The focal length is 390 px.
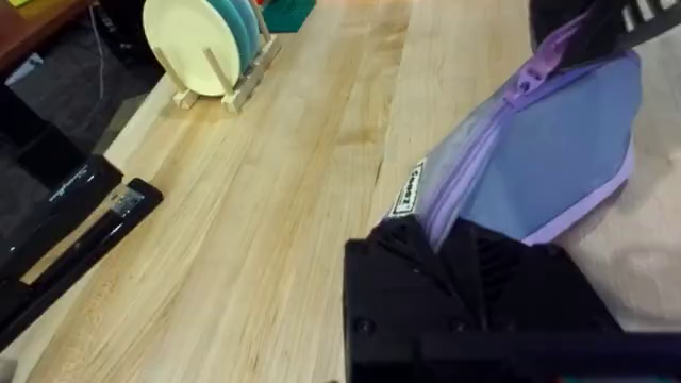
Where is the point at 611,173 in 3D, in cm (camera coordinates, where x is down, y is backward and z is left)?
(-1.3, -24.2, -17.1)

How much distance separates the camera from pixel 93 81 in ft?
7.64

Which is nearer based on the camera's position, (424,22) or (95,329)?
(95,329)

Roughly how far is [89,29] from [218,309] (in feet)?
10.64

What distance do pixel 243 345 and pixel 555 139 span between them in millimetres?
231

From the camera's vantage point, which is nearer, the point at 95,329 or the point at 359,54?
the point at 95,329

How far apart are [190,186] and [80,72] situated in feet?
8.72

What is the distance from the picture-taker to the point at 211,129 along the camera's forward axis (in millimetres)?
422

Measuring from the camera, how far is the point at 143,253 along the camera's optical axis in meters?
0.33

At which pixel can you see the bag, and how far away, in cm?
(553,160), 21.8 cm

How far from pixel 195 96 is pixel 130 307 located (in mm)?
256

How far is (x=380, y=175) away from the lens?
1.083ft

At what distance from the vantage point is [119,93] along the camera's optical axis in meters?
2.16

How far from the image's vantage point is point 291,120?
1.314 feet

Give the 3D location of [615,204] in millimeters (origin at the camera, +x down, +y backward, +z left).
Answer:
(7, -269, -193)

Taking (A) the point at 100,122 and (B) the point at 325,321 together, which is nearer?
(B) the point at 325,321

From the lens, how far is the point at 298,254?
29.9cm

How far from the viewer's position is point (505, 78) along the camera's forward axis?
0.37 m
